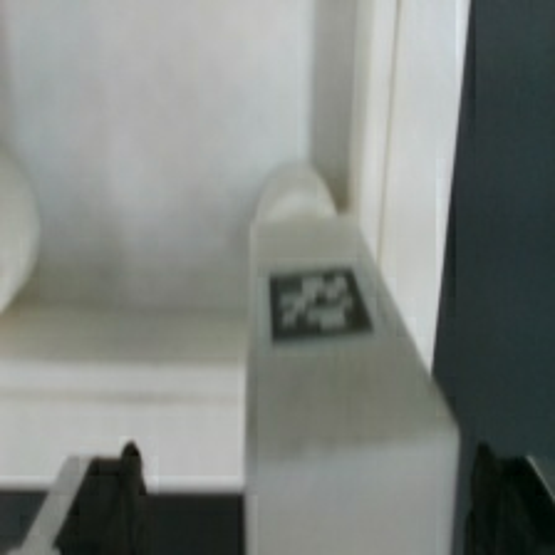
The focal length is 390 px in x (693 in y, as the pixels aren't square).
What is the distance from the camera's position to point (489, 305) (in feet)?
0.543

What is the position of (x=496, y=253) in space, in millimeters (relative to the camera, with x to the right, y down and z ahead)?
(88, -4, 161)

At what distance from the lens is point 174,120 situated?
0.144 metres

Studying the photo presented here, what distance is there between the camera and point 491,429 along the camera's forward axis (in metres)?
0.178

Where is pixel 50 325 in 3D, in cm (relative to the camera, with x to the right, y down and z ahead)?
(-8.6, 1.1, 14.6)

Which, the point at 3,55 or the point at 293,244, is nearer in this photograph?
the point at 293,244

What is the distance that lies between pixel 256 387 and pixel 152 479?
0.091 metres

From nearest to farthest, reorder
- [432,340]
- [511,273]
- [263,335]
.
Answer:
[263,335] → [432,340] → [511,273]

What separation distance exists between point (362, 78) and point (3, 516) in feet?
0.619

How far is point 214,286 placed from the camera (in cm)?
15.6

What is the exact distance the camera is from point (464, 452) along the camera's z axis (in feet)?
0.589

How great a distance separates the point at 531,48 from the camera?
145mm

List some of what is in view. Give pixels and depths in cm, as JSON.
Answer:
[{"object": "leg", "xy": [335, 372], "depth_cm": 6.7}]

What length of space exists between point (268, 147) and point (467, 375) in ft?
0.339

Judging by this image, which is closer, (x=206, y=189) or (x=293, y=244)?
(x=293, y=244)

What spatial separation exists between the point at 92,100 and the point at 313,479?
4.87 inches

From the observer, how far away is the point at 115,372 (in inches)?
5.30

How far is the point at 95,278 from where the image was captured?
154 mm
